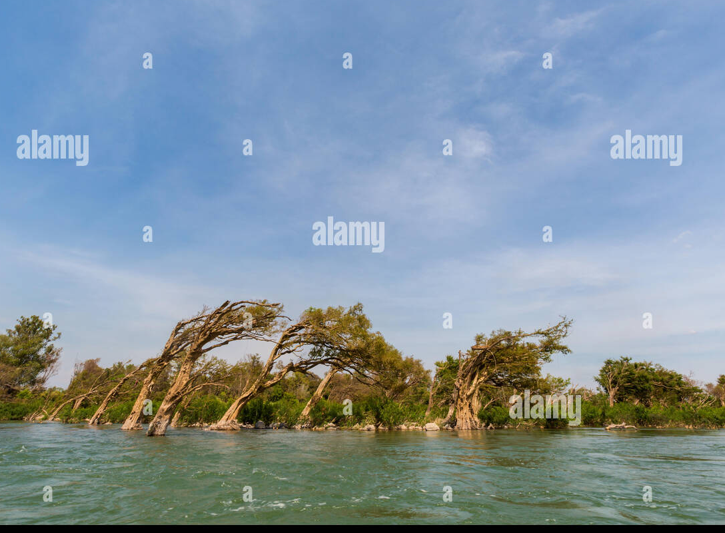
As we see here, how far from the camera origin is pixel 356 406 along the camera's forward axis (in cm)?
4376

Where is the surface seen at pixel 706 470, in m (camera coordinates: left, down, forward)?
(-12.72, 7.61, 15.89)

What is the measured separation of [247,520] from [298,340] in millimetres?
28507

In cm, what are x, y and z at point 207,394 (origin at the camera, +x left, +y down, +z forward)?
(1982, 1645, 5253)

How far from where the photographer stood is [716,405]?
62806 mm

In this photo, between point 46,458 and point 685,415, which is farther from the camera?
point 685,415

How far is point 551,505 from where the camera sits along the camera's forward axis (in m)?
10.0

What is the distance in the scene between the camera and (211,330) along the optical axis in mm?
29354

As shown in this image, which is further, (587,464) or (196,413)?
(196,413)

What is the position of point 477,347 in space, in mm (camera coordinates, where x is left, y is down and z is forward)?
(-10408, 7490, 38343)

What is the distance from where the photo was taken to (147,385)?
106 ft

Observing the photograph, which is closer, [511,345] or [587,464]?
[587,464]

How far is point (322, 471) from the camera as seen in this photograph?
579 inches

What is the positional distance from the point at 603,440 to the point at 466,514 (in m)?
27.1

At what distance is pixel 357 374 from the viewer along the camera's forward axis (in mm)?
40521

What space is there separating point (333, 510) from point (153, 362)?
27.7m

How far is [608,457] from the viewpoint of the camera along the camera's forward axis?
19.8 meters

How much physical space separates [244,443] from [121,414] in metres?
29.3

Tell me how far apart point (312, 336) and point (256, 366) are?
2638 centimetres

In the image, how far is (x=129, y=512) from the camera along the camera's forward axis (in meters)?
8.73

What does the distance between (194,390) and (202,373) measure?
173cm
